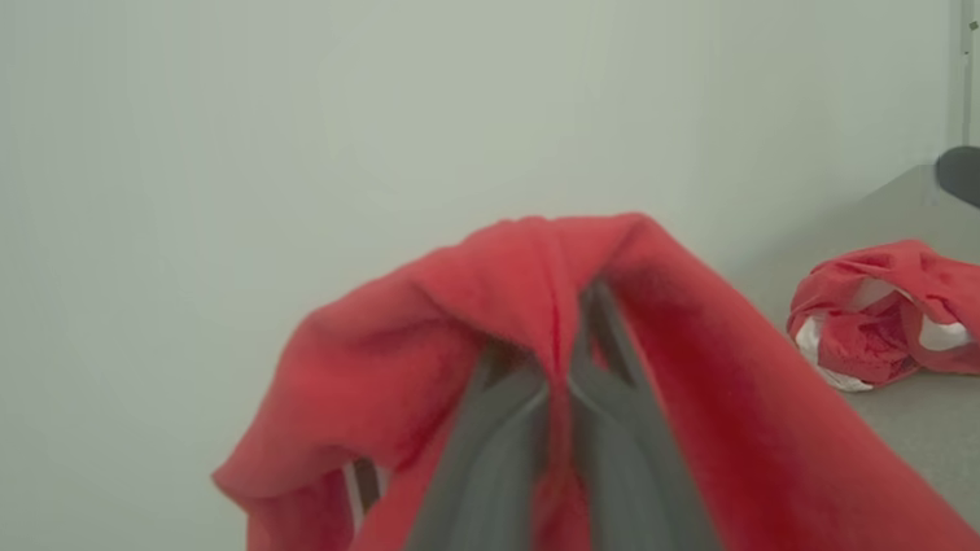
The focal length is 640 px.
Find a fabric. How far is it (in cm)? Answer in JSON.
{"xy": [904, 311], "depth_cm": 52.0}
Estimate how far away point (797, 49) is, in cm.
110.8
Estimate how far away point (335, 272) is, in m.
0.61
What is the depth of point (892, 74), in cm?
141.8
